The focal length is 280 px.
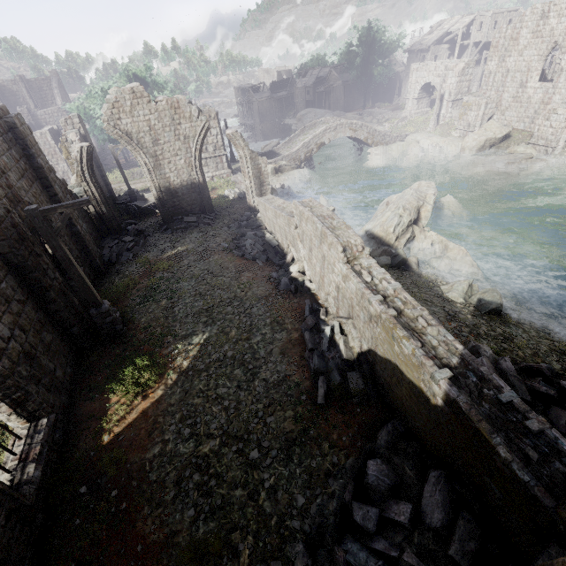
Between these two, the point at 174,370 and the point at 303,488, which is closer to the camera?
the point at 303,488

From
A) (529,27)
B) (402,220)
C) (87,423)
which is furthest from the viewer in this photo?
(529,27)

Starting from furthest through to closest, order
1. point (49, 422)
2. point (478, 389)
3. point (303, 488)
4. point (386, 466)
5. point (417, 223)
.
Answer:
1. point (417, 223)
2. point (49, 422)
3. point (303, 488)
4. point (386, 466)
5. point (478, 389)

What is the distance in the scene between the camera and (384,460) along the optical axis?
552 cm

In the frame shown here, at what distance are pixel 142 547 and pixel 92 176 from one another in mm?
17221

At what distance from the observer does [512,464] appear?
11.4 ft

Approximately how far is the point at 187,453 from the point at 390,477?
14.3 ft

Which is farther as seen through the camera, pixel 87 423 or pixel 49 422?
pixel 87 423

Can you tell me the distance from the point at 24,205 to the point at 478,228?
958 inches

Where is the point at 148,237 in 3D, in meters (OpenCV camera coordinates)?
(-8.44, -2.85, 17.72)

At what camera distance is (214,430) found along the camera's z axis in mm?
6777

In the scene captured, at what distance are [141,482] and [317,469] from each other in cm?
378

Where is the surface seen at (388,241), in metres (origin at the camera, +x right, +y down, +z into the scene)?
(5.81, -2.26, 15.55)

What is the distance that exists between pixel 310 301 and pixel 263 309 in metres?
1.76

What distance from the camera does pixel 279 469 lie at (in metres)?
5.88

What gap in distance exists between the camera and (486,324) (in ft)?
31.3

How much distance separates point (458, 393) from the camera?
4.27 meters

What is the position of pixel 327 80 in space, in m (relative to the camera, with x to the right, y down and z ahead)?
(10.02, -45.52, 63.47)

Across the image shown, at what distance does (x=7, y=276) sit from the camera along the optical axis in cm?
739

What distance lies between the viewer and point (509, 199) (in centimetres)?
2188

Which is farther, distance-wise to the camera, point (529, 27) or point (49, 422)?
point (529, 27)

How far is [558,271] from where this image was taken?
49.2ft

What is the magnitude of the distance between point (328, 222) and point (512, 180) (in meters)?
23.9
